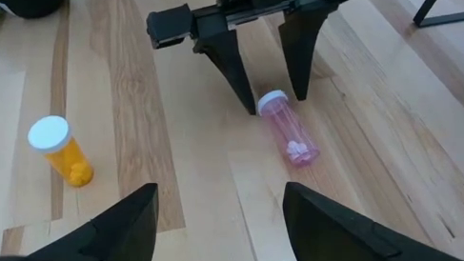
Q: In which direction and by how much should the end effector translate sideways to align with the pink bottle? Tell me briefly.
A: Looks like 7.3 cm right.
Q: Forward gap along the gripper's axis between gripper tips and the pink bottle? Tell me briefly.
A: Roughly 13.7 cm.
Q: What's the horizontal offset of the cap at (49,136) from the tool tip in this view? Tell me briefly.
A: That's 10.4 cm left.
